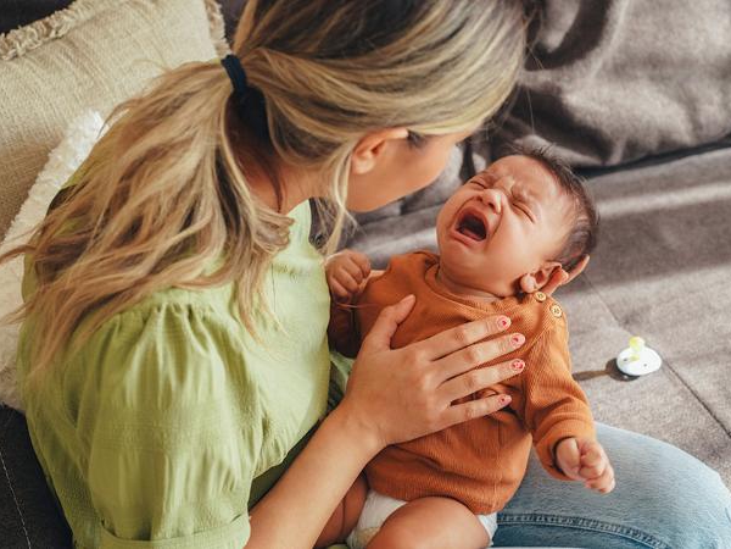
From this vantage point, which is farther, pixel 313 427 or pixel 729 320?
pixel 729 320

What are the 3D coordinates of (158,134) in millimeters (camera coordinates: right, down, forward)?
(-203, -137, 828)

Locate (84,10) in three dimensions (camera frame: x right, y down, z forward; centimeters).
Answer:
(-42, -40, 127)

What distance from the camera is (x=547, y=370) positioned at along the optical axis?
1082 mm

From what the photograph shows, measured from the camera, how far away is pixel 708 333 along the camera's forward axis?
60.8 inches

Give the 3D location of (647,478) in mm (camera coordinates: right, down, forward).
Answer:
(396, 286, 1166)

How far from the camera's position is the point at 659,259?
5.58 ft

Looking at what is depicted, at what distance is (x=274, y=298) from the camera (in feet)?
3.21

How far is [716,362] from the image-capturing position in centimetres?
149

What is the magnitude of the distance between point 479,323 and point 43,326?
0.53 metres

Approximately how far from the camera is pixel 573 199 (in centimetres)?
122

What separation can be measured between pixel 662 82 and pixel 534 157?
0.80m

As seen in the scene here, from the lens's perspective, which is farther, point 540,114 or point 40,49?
point 540,114

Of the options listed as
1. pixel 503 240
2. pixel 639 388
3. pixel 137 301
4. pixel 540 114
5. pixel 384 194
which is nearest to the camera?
pixel 137 301

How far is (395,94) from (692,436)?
0.87 meters

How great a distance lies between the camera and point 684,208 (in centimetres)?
184

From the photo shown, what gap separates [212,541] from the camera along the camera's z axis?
0.85 meters

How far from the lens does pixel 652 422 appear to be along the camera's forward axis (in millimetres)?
1383

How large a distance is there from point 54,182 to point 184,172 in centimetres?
40

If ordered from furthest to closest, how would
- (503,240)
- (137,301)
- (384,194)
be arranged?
(503,240), (384,194), (137,301)

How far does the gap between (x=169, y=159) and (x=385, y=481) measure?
1.71 ft

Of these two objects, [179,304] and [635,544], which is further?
[635,544]

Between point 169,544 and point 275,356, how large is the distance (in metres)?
0.22
